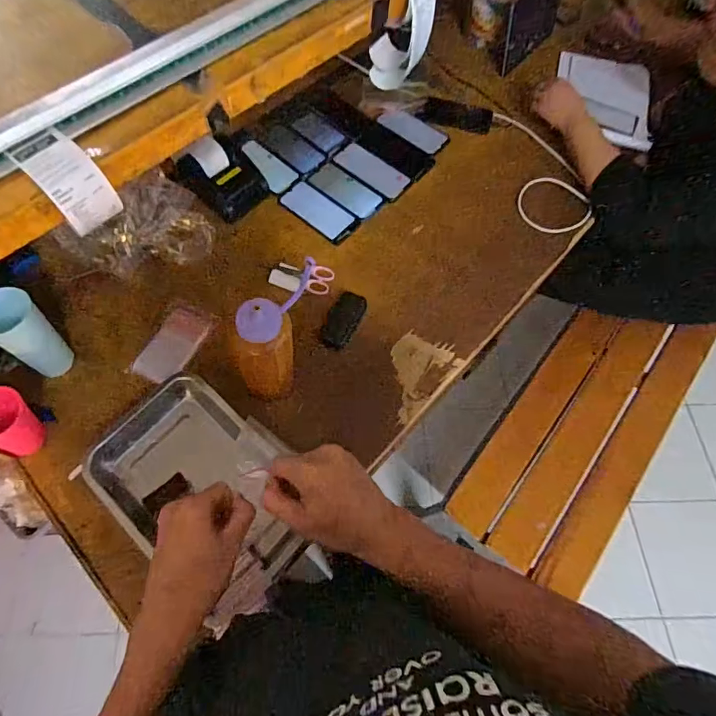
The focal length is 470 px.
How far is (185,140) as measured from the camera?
50.3 cm

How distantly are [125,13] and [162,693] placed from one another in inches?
27.88

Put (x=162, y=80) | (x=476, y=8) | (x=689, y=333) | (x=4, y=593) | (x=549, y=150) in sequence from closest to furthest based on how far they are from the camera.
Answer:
1. (x=162, y=80)
2. (x=549, y=150)
3. (x=476, y=8)
4. (x=689, y=333)
5. (x=4, y=593)

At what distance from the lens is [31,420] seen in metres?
0.67

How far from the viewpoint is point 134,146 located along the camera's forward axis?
0.46 metres

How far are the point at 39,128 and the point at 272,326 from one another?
12.92 inches

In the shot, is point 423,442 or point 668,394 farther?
point 423,442

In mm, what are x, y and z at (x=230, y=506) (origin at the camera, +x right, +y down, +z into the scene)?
(-116, 130, 431)

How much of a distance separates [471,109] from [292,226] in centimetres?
50.2

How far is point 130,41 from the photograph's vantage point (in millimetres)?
518

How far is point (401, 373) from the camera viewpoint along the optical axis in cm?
81.3

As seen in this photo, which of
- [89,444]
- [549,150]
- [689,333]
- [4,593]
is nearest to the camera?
[89,444]

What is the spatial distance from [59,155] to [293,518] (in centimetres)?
41.5

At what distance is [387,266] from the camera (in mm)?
897

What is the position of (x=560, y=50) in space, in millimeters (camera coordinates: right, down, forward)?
(513, -788, 1188)

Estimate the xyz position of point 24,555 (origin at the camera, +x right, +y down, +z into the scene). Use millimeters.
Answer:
(-1030, 601, 1437)

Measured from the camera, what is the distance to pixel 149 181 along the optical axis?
74.8 cm

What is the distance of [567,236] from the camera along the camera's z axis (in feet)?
3.17

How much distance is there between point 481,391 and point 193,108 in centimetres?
118.0

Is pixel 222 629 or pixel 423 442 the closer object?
pixel 222 629

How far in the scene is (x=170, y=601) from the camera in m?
0.39

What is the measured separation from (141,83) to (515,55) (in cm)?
114.0
